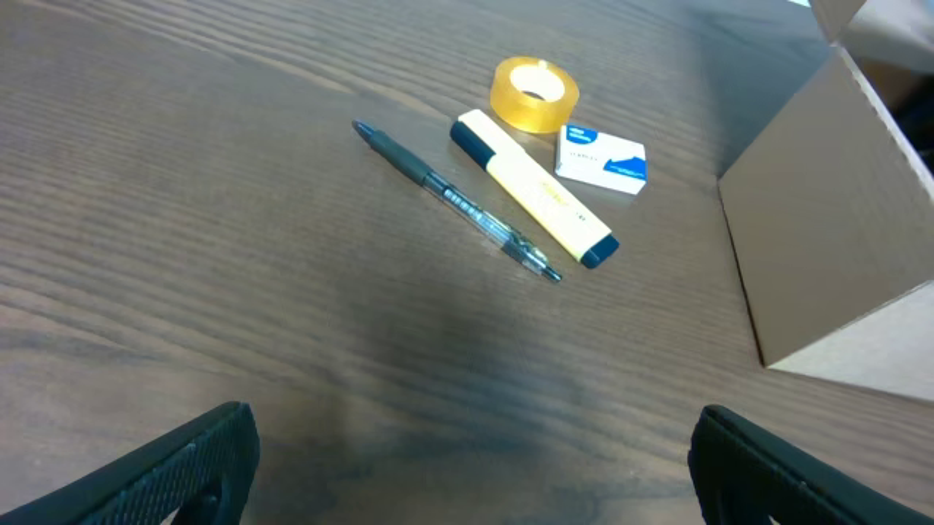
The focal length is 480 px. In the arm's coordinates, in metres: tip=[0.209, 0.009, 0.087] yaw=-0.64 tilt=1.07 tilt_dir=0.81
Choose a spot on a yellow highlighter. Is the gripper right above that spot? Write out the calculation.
Yellow highlighter: pixel (546, 199)
Where the gripper would land: (411, 501)
Gap right in the image: about 0.060 m
Gap up in the image: about 0.147 m
Image right, in the arm's axes = (cos(yaw), sin(yaw)) = (cos(-0.64), sin(-0.64)) = (0.802, -0.597)
Image up, in the arm's axes = (-sin(yaw), cos(yaw)) = (0.597, 0.802)
Move = gap right * image right + gap up * image up = 0.060 * (0.802, -0.597) + 0.147 * (0.597, 0.802) = (0.136, 0.082) m
New position = tip + move = (0.209, 0.009) + (0.136, 0.082) = (0.345, 0.091) m
Distance to move = sqrt(0.136^2 + 0.082^2) = 0.159 m
Lined up (within 0.02 m)? 0.159 >= 0.02, so no
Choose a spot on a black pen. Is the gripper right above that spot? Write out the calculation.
Black pen: pixel (501, 232)
Where the gripper would land: (411, 501)
Gap right in the image: about 0.036 m
Gap up in the image: about 0.125 m
Image right, in the arm's axes = (cos(yaw), sin(yaw)) = (cos(-0.64), sin(-0.64)) = (0.802, -0.597)
Image up, in the arm's axes = (-sin(yaw), cos(yaw)) = (0.597, 0.802)
Move = gap right * image right + gap up * image up = 0.036 * (0.802, -0.597) + 0.125 * (0.597, 0.802) = (0.103, 0.079) m
New position = tip + move = (0.209, 0.009) + (0.103, 0.079) = (0.312, 0.088) m
Distance to move = sqrt(0.103^2 + 0.079^2) = 0.130 m
Lined up (within 0.02 m)? 0.130 >= 0.02, so no
